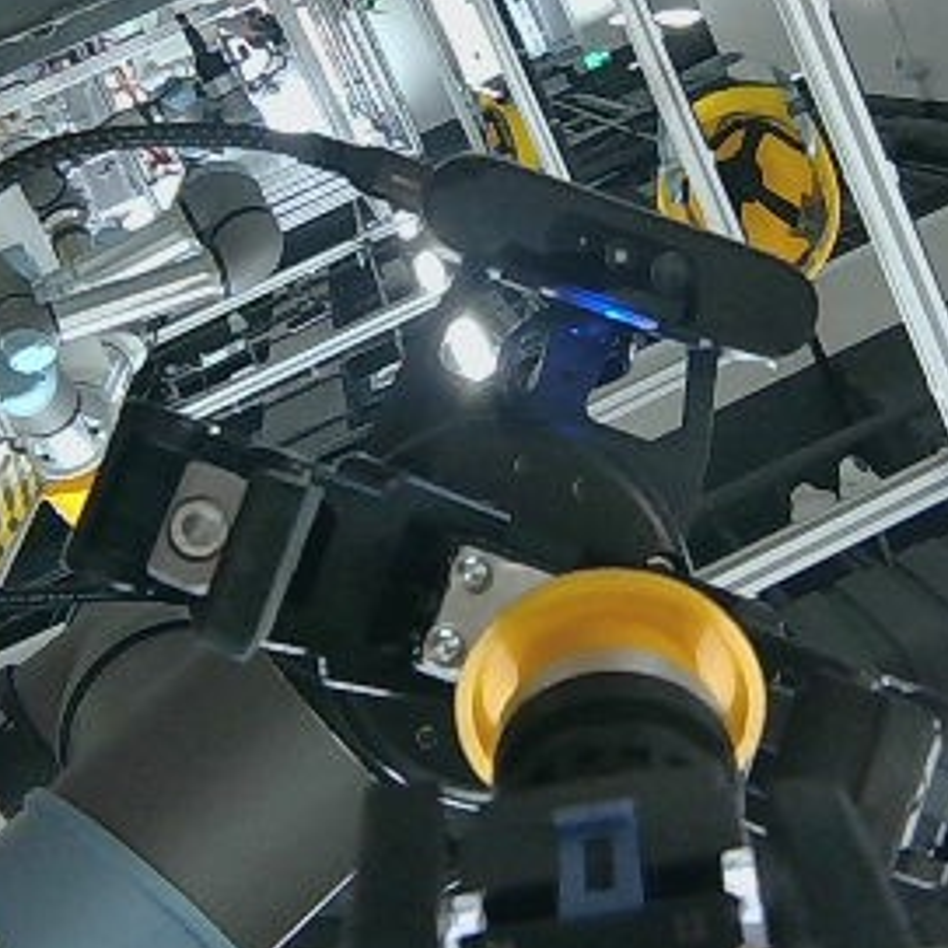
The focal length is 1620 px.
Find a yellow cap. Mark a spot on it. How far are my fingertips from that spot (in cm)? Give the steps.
Where the fingertips would meet: pixel (600, 875), depth ≈ 16.0 cm
Yellow cap: pixel (599, 617), depth ≈ 19.8 cm
Forward = object depth − fingertip depth = 19.8 − 16.0 = 3.8 cm
Right of the fingertips ≈ 0.3 cm
Down from the fingertips ≈ -1.8 cm
Distance = √(forward² + right² + down²) = √(3.8² + 0.3² + (-1.8)²) = 4.2 cm
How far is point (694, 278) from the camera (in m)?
0.338
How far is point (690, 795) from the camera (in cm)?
15.9
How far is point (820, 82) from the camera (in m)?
1.302
